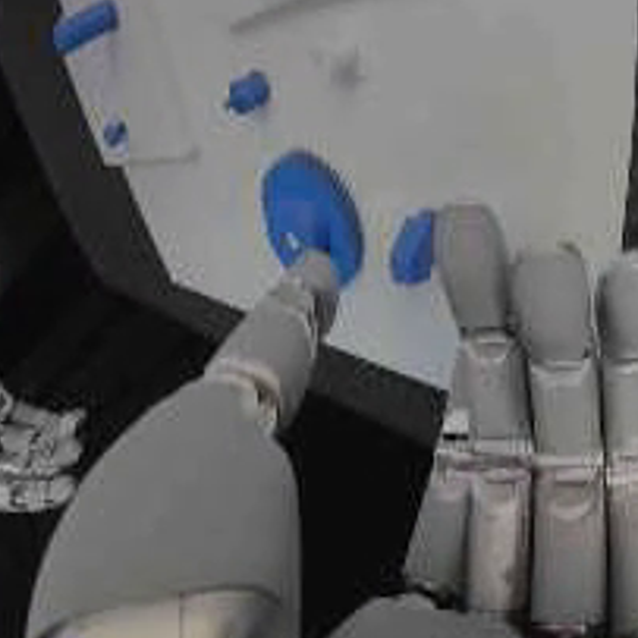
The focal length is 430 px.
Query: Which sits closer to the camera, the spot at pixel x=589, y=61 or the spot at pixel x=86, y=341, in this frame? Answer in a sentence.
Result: Measured from the camera, the closer of the spot at pixel x=589, y=61 and the spot at pixel x=86, y=341 is the spot at pixel x=589, y=61.
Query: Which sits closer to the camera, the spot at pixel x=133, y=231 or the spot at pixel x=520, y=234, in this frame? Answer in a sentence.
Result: Measured from the camera, the closer of the spot at pixel x=133, y=231 and the spot at pixel x=520, y=234 is the spot at pixel x=520, y=234.
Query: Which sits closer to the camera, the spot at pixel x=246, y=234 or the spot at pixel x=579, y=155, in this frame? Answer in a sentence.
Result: Measured from the camera, the closer of the spot at pixel x=246, y=234 and the spot at pixel x=579, y=155 is the spot at pixel x=579, y=155.
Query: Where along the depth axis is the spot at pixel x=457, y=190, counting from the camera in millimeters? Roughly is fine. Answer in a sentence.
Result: The estimated depth of the spot at pixel x=457, y=190 from the camera is 159 mm.
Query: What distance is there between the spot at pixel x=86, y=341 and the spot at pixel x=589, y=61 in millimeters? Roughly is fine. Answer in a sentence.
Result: Between the spot at pixel x=86, y=341 and the spot at pixel x=589, y=61, the distance is 1450 mm.
